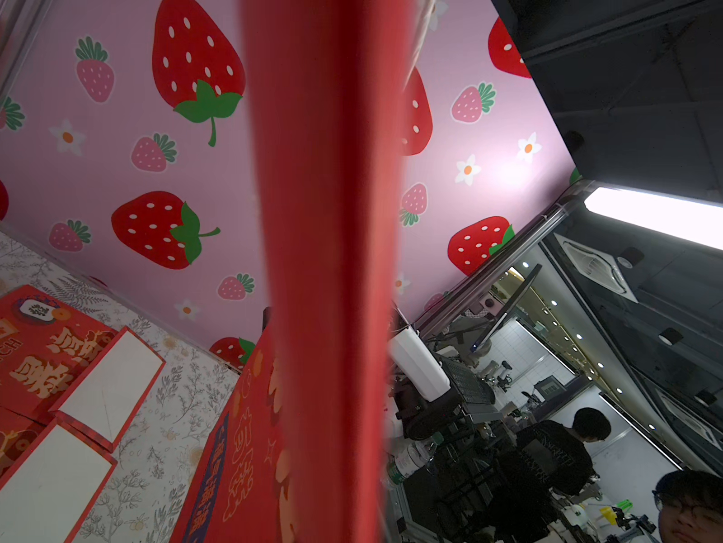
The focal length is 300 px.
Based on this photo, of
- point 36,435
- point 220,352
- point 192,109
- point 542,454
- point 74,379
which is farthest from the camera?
point 542,454

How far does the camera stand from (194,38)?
0.55m

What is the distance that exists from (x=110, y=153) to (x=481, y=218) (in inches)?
31.60

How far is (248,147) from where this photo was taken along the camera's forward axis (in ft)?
2.02

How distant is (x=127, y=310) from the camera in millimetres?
635

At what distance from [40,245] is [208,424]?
51.1cm

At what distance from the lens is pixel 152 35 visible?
53.7 cm

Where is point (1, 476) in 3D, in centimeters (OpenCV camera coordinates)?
(-43.0, 22.8, 33.6)

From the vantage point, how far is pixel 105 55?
21.14 inches

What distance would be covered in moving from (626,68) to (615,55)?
0.11 metres

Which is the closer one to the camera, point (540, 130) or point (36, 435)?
point (36, 435)

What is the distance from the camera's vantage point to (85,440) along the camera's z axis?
40.9 cm

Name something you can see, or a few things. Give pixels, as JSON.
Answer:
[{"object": "bag", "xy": [328, 235]}]

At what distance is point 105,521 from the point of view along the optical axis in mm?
380

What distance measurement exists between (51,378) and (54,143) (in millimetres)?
420

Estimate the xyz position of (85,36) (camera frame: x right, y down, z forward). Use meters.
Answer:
(-0.482, -0.383, 0.524)

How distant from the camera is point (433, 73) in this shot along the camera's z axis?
0.61 meters

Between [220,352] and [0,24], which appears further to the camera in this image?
[220,352]
